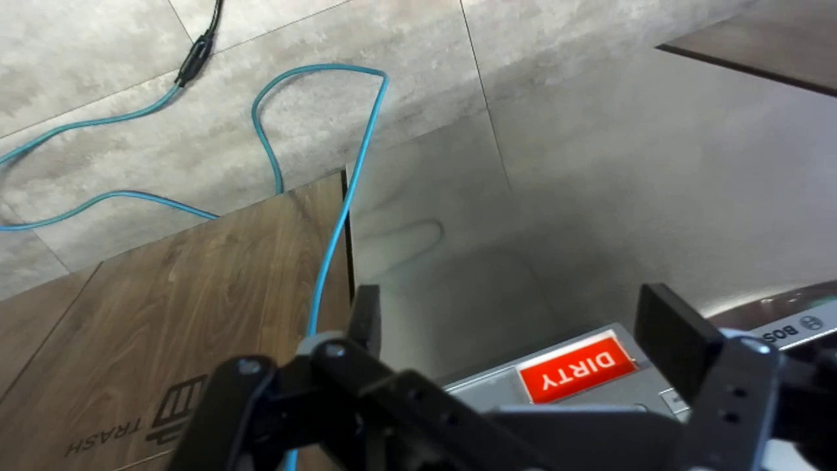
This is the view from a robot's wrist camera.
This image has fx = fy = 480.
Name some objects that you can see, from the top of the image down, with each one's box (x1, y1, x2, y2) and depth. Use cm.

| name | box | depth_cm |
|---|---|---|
| brown wooden cabinet | [0, 175, 350, 471] | 60.9 |
| red sign | [517, 331, 638, 404] | 35.8 |

